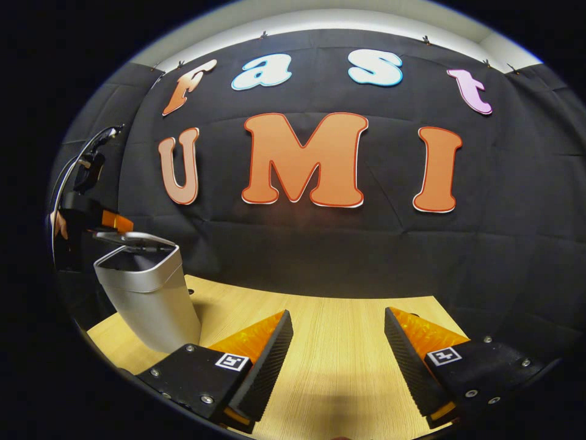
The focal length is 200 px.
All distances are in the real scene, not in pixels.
[INFO] straight-line distance the spot at (x=436, y=98) to the spot at (x=171, y=228): 43.2 inches
[INFO] depth at the spot at (x=377, y=170): 19.2 inches
[INFO] distance from camera to the spot at (x=237, y=104): 21.6 inches
[INFO] camera distance the spot at (x=279, y=293) minus the spot at (x=350, y=271): 4.1 inches
[INFO] deeper object, the spot at (x=171, y=228) vs the spot at (x=436, y=98): the spot at (x=171, y=228)
